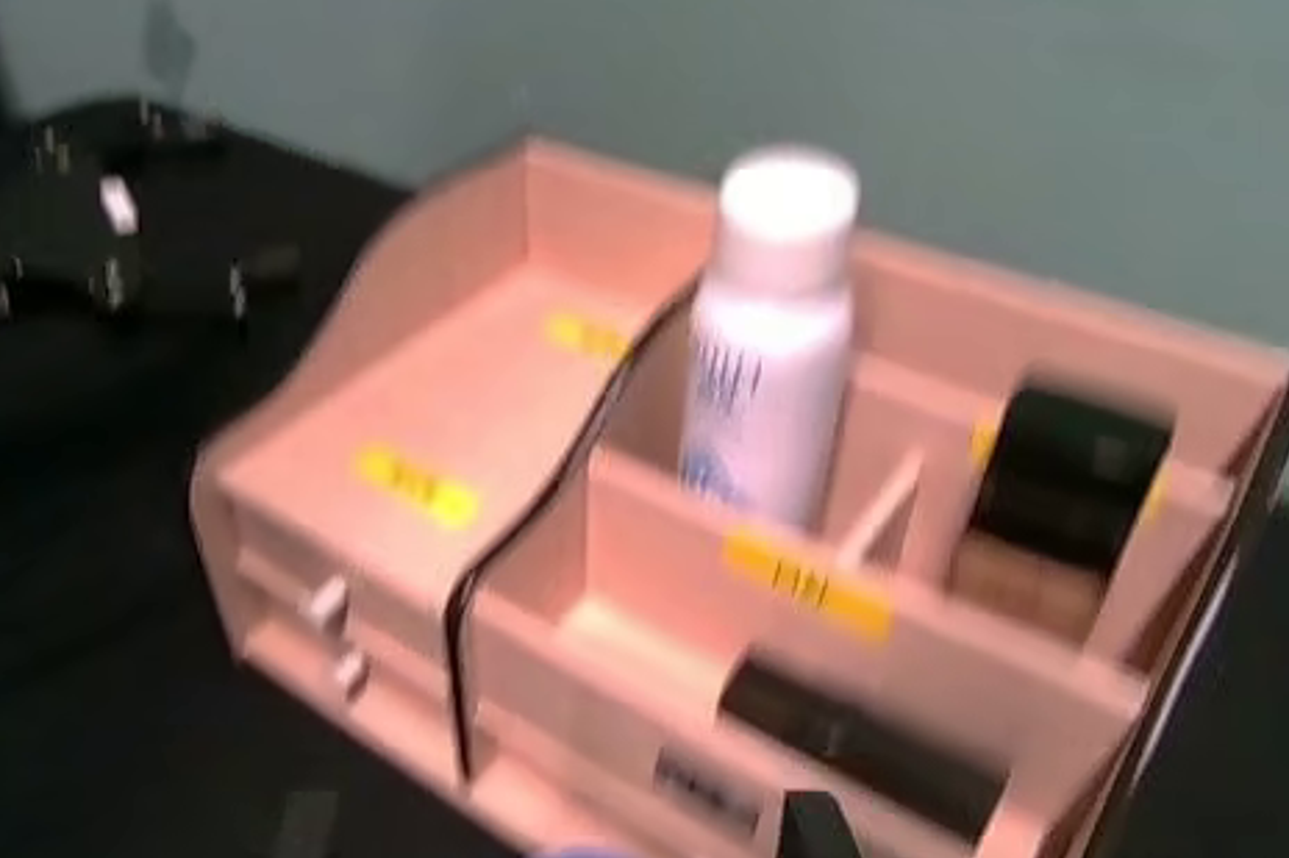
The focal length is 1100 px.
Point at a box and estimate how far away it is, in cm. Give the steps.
Pixel: (456, 548)
Edge pixels: (307, 353), (1151, 743)
Span in pixels = sqrt((1151 - 307)^2 + (743 - 353)^2) = 930 px
Actual span: about 27.6 cm
Distance from the camera = focal length * actual span / span in pixels = 1100 * 27.6 / 930 = 32.6 cm
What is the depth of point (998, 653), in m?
0.270
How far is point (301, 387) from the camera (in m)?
0.381
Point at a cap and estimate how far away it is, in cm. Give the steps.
Pixel: (790, 195)
Edge pixels: (720, 212), (850, 227)
Span in pixels = sqrt((850 - 720)^2 + (227 - 212)^2) = 131 px
Actual span: about 3.2 cm
Distance from the camera = focal length * actual span / span in pixels = 1100 * 3.2 / 131 = 26.9 cm
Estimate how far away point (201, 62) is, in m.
0.806
